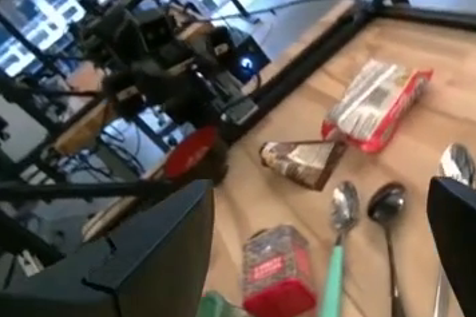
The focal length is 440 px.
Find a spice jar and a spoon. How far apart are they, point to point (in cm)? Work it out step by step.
Spice jar: pixel (278, 276), depth ~ 42.3 cm
Spoon: pixel (388, 198), depth ~ 45.5 cm
Difference in the image plane ~ 13.3 cm
Depth difference = 45.5 - 42.3 = 3.2 cm
Straight-line distance = sqrt(difference in the image plane**2 + depth difference**2) = sqrt(13.3**2 + 3.2**2) = 13.7 cm
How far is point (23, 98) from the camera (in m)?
1.776
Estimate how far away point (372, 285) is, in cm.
40.6
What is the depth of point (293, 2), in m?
4.228
